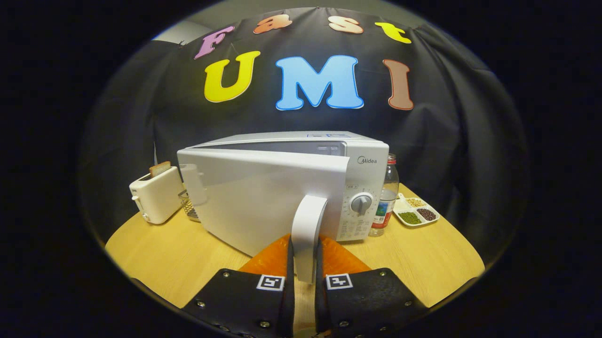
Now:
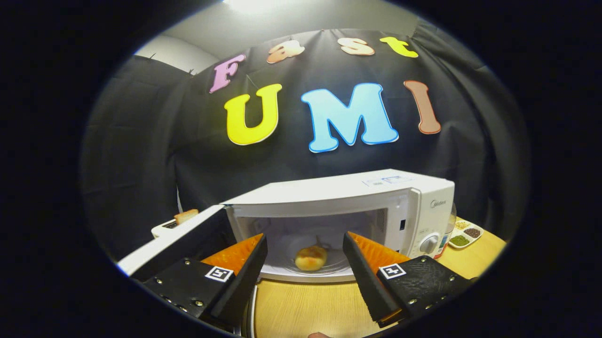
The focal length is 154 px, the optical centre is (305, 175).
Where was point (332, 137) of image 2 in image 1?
[298, 98]
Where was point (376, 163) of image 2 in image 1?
[338, 126]
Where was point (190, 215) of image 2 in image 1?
[162, 167]
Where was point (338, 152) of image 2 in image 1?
[302, 112]
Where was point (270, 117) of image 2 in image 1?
[244, 78]
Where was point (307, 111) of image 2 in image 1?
[279, 75]
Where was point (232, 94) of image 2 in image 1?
[214, 59]
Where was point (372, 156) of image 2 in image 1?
[335, 119]
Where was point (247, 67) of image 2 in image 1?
[233, 36]
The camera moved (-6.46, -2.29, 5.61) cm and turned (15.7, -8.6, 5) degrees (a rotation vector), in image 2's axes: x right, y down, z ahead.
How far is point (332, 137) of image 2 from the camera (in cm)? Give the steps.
Match in image 1: (298, 98)
Lens distortion: too large to triangulate
Depth ≈ 55.3 cm
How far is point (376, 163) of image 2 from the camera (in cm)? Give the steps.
Match in image 1: (338, 126)
Lens distortion: too large to triangulate
Depth ≈ 52.1 cm
